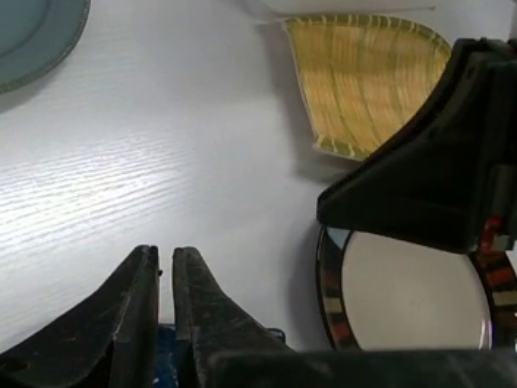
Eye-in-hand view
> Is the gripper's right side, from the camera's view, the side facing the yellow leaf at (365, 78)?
yes
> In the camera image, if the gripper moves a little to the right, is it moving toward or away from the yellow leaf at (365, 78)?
toward
